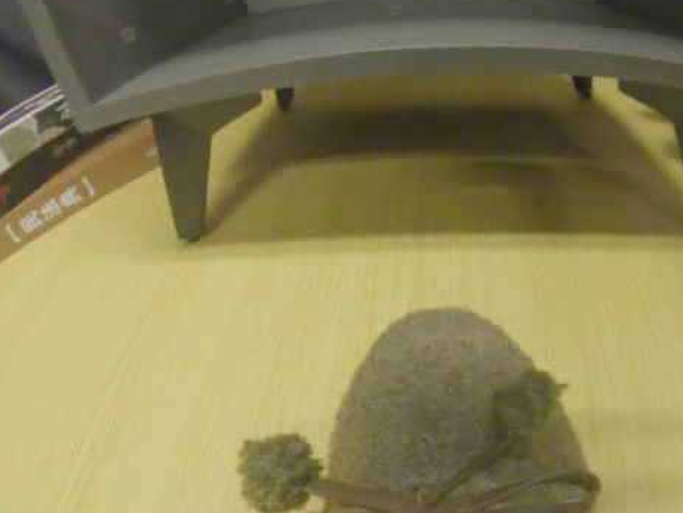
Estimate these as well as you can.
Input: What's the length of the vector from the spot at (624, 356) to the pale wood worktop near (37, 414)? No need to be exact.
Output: 11 in.
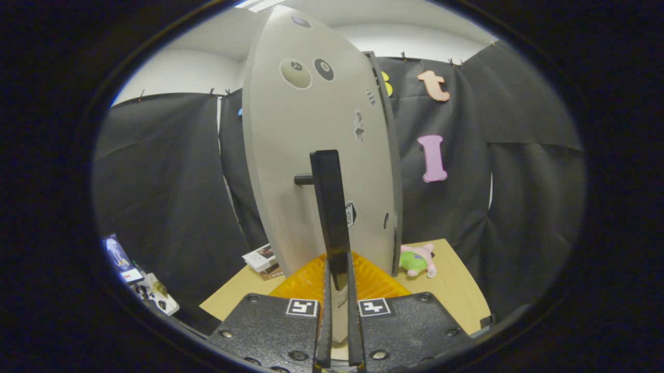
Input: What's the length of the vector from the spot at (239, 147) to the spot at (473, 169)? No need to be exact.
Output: 56 in.
